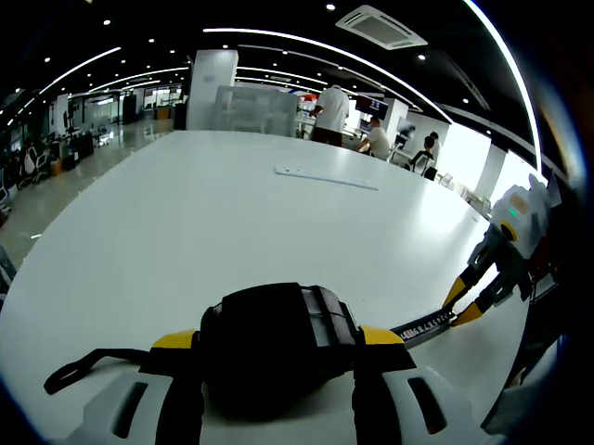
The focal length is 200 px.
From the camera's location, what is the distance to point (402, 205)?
46.4 centimetres

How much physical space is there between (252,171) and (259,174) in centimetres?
2.0

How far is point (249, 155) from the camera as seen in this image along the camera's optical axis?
0.52 metres

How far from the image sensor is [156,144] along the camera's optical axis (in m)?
0.53

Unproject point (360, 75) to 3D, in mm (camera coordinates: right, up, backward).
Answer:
(1977, 4294, -3693)

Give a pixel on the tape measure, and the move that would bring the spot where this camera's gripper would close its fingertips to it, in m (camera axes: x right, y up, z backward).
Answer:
(278, 343), offset (-0.006, 0.018, 0.050)

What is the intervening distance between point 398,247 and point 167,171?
18.58 inches

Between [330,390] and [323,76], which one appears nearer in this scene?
[330,390]

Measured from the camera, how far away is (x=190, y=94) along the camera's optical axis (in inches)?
133.72

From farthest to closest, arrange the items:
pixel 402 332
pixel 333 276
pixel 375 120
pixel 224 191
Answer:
pixel 375 120 → pixel 224 191 → pixel 333 276 → pixel 402 332

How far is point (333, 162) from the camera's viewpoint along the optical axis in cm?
64.1

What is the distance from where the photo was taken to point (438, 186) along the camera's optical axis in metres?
1.04

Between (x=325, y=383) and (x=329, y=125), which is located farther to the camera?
(x=329, y=125)

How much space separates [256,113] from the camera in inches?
36.53

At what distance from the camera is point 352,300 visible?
0.619 ft

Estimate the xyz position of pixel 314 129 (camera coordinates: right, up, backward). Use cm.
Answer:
(38.2, 148.9, -245.4)

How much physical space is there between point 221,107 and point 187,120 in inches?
160.10

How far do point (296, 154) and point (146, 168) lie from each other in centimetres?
46.7
